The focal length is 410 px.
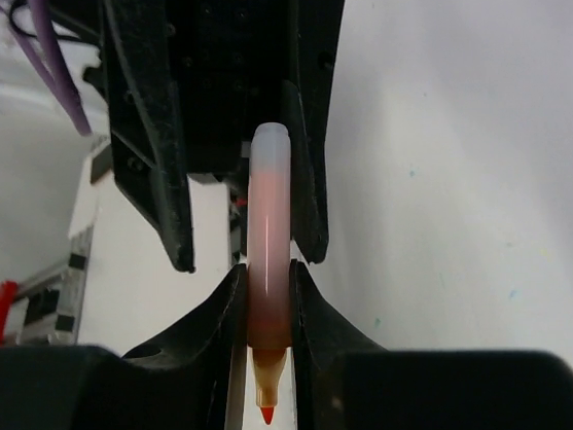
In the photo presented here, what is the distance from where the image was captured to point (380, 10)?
1.551 ft

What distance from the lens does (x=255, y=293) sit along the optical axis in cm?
13.5

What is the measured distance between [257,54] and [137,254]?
1.829 feet

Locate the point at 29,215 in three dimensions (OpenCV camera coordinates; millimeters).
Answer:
(-976, 2, 1528)

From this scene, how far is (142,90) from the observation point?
14.1 cm

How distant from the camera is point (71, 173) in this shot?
1515 millimetres

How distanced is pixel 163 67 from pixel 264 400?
122 mm

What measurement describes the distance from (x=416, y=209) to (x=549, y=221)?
0.103m

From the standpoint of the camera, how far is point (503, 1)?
367 mm

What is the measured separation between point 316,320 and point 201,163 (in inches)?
5.15

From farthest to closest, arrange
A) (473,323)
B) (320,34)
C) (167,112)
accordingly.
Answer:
(473,323) → (320,34) → (167,112)

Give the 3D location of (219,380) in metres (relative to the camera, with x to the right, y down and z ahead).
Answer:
(-0.012, 0.029, 0.071)

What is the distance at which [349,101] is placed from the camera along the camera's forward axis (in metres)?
0.456

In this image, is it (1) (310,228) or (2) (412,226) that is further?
(2) (412,226)

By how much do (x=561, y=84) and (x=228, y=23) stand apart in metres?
0.272

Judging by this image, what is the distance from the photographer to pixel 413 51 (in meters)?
0.419

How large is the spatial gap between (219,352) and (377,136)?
1.206 feet

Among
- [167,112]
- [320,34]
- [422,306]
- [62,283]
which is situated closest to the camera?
[167,112]

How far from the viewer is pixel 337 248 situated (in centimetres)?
39.7

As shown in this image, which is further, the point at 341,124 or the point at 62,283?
the point at 62,283

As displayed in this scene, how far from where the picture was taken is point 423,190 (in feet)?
1.172

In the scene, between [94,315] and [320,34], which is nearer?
[320,34]

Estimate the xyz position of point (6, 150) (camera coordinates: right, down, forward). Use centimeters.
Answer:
(-96.1, -22.1, 138.2)
